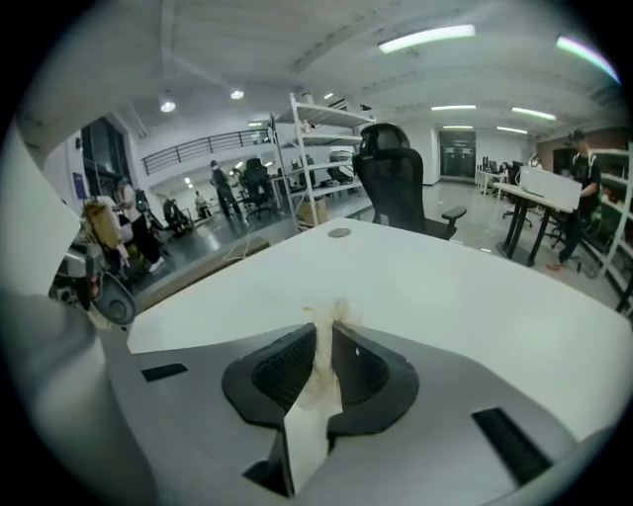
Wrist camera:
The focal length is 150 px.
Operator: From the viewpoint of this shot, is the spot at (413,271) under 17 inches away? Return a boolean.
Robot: true
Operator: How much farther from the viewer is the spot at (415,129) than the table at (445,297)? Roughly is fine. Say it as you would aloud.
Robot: one hundred fifty inches
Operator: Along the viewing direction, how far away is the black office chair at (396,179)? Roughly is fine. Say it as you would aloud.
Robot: twenty-five inches
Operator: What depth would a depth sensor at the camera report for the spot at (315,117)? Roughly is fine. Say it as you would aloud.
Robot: seventy-three inches
